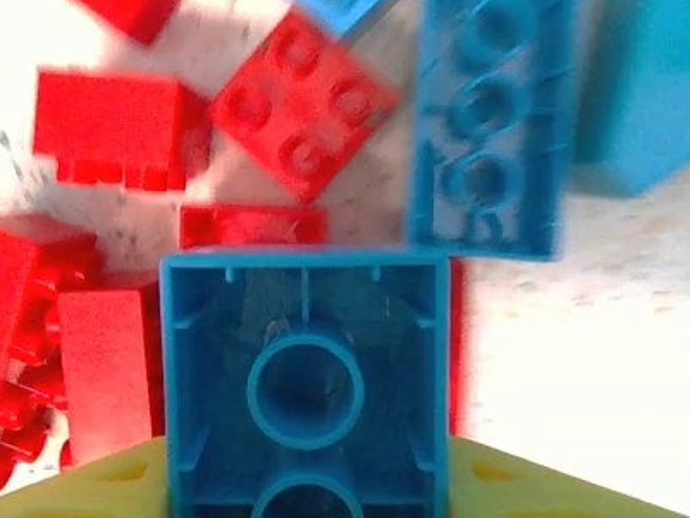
What's the distance from my viewpoint to point 671,367?
Answer:
It's about 6.7in away.
Find the distance between point 541,424 and the camera.
Answer:
6.8in, roughly.
Which one is closer to the lens, point 131,12 or the light blue brick at 308,441, in this image?
Answer:
The light blue brick at 308,441, I think.
depth of point 477,7
Answer:
About 5.5in.
what is distance of point 646,112 to the camera
Answer:
It's roughly 5.2in from the lens.
Looking at this photo, what's the depth of point 35,345?
Answer:
Roughly 5.7in.
